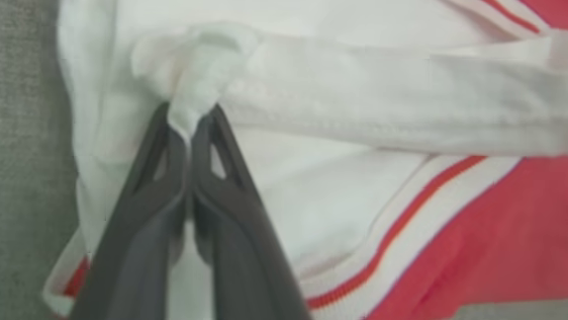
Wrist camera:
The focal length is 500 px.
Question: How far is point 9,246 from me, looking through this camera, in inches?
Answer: 3.8

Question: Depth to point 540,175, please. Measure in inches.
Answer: 7.2

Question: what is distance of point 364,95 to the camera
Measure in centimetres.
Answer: 12.6

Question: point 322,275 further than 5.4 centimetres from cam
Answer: Yes.

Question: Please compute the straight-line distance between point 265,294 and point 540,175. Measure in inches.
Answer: 5.7

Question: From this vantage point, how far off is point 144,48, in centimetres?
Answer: 9.8

